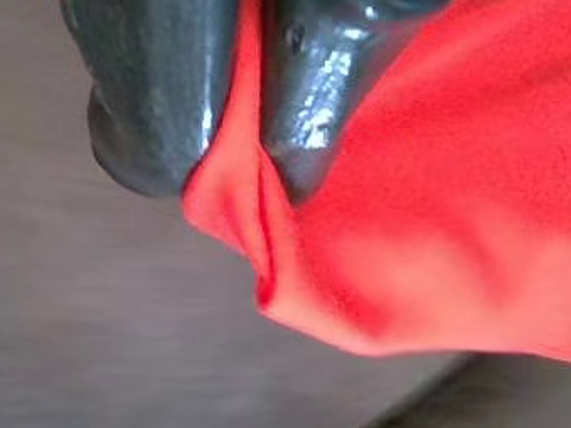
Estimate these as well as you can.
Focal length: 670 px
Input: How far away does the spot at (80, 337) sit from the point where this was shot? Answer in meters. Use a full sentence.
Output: The z-distance from the camera to the spot at (80, 337) is 0.380 m.
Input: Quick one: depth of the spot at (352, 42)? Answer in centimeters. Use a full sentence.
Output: The spot at (352, 42) is at a depth of 6.1 cm.
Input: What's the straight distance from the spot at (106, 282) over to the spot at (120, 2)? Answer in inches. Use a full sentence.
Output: As the crow flies, the spot at (106, 282) to the spot at (120, 2) is 12.8 in.
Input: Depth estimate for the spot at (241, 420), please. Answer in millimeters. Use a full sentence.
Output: Relative to the camera, the spot at (241, 420) sits at a depth of 485 mm.
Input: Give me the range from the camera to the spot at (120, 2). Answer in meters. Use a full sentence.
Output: The range from the camera to the spot at (120, 2) is 0.056 m.
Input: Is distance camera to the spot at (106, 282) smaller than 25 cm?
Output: no
